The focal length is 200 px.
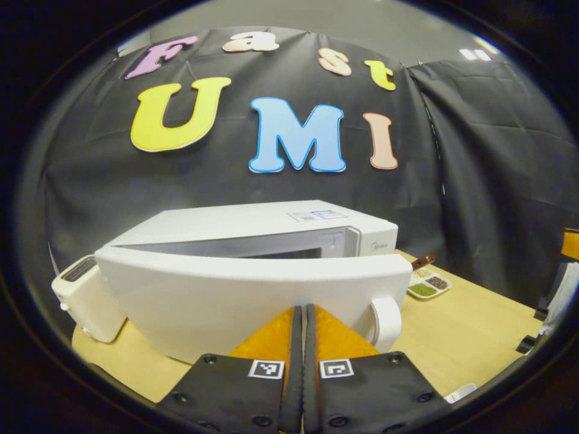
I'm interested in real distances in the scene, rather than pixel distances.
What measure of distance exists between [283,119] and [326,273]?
647mm

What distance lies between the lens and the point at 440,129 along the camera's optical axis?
79.3cm

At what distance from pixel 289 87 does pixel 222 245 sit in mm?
721

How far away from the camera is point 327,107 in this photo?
0.65m

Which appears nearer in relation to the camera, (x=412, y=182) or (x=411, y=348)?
(x=411, y=348)

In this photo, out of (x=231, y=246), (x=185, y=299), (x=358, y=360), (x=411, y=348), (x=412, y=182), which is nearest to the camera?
(x=358, y=360)

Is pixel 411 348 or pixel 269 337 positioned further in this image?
pixel 411 348

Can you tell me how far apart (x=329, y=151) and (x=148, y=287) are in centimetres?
71.3

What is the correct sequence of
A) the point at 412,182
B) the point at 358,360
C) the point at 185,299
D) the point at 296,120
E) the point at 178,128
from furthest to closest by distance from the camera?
1. the point at 412,182
2. the point at 296,120
3. the point at 178,128
4. the point at 185,299
5. the point at 358,360

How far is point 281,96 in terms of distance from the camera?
589 millimetres

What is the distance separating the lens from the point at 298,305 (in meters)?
0.14

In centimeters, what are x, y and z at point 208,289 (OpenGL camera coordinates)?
(-6.3, -6.2, -12.8)

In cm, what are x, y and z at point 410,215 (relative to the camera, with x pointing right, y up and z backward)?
(59.1, 1.1, -81.5)

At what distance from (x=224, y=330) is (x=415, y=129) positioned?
125.7 centimetres

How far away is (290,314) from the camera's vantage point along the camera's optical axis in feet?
0.41

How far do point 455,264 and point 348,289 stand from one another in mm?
1041

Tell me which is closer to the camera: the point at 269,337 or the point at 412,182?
the point at 269,337

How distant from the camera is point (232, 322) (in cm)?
13.3

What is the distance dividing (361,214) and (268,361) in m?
0.31

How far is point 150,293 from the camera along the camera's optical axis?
0.413 feet

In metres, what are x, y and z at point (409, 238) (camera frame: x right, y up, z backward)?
(0.586, -0.118, -0.813)

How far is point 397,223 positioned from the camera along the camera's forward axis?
79.4 cm

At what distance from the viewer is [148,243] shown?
0.608 feet
